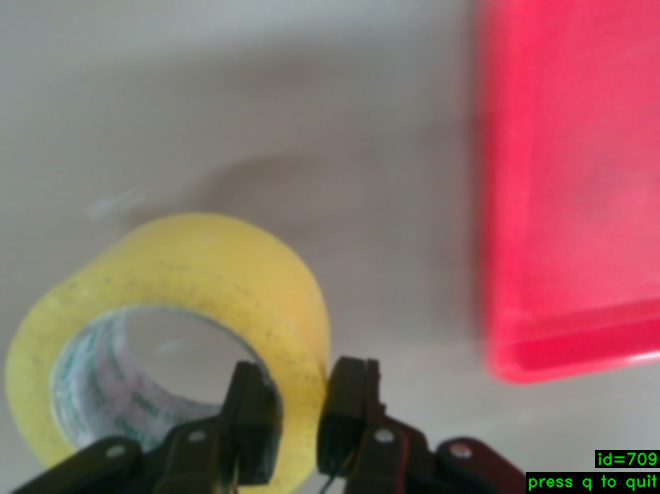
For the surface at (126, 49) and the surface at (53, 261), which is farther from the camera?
The surface at (53, 261) is farther.
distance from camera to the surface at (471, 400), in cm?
Approximately 42.3 cm.
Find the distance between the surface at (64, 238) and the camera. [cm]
The camera is 31.1 cm from the surface at (64, 238).
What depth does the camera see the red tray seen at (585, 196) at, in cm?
I'd estimate 32.3 cm.
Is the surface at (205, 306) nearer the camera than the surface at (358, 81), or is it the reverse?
The closer one is the surface at (205, 306).
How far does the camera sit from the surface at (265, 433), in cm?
It's roughly 12.0 cm from the lens.
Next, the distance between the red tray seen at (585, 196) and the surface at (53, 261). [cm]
I'd say 39.5 cm.
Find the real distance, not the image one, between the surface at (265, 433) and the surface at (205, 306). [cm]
roughly 3.9 cm
